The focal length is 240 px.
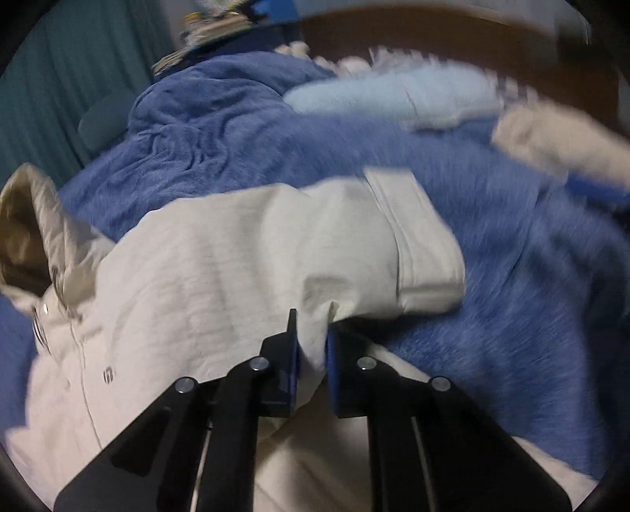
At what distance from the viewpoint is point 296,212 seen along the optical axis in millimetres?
158

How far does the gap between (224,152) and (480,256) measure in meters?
0.440

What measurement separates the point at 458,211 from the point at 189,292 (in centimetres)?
21.2

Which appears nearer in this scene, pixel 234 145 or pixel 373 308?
pixel 373 308

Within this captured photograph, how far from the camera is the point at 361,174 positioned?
0.239 m

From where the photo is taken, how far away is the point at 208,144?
439mm

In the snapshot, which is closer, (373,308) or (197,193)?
(373,308)

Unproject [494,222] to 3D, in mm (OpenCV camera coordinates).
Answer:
(155, -31, 165)

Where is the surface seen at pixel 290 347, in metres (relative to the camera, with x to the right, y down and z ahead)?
(-0.009, 0.035, 0.090)

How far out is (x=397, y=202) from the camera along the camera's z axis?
15.3 centimetres

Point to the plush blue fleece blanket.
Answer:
(531,315)

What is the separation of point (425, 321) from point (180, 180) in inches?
16.80

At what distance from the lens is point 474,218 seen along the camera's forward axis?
174 millimetres

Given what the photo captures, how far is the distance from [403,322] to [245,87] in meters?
0.592

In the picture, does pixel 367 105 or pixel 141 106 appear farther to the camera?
pixel 141 106

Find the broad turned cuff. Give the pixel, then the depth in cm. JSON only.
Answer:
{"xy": [421, 244], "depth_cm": 13.1}

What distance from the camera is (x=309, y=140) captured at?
0.287m

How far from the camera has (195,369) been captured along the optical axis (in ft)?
0.331

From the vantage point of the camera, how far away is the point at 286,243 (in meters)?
0.144
